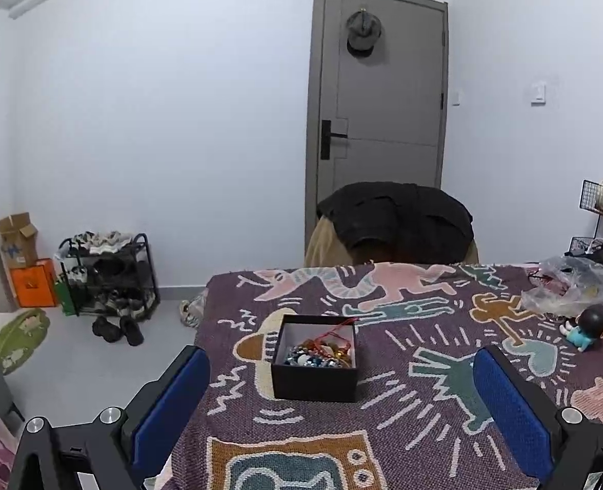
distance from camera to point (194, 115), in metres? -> 1.662 metres
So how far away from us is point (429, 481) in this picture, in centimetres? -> 23.7 centimetres
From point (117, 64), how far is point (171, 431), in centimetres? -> 213.8 centimetres
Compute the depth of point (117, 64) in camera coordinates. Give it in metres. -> 1.474 metres
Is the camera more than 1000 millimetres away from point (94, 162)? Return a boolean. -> True
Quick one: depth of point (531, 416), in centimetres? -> 6.0 centimetres
